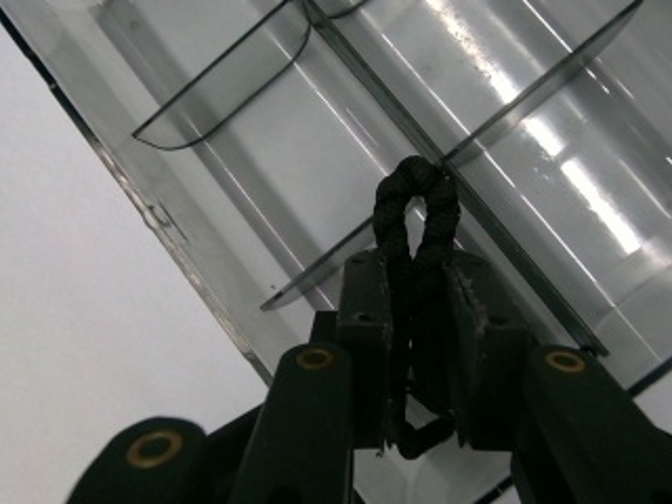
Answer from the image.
distance camera the spot at pixel (x=259, y=49) That's 12.8 cm.
the spot at pixel (x=393, y=187) further from lens than the box @ (x=553, y=158)
Reply YES or NO. NO
Measure the straight-line distance from the spot at pixel (x=192, y=194) to the box @ (x=553, y=158). It's about 11.0 cm.
